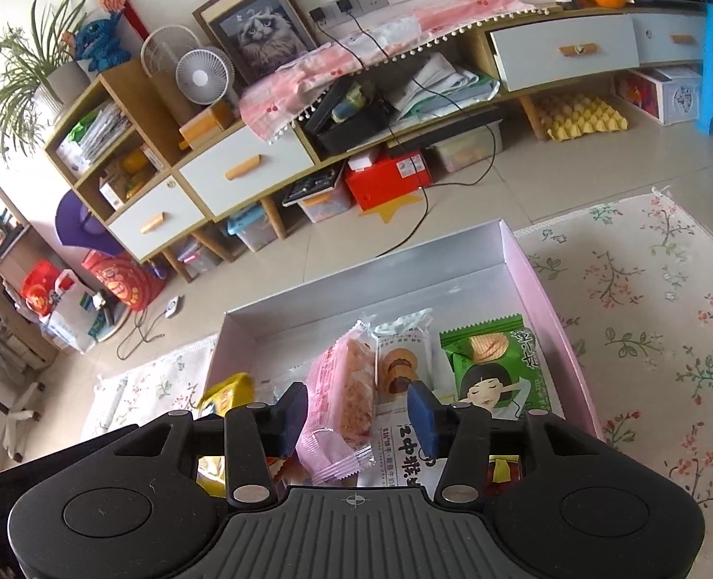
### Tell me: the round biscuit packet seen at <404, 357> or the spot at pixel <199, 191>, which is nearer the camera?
round biscuit packet seen at <404, 357>

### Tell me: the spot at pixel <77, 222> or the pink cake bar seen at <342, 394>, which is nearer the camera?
pink cake bar seen at <342, 394>

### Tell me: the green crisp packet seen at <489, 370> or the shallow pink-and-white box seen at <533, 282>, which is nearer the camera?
green crisp packet

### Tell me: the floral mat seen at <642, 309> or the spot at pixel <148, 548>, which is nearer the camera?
spot at pixel <148, 548>

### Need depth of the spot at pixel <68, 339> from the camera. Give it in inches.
53.1

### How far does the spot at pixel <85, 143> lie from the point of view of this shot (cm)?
79.3

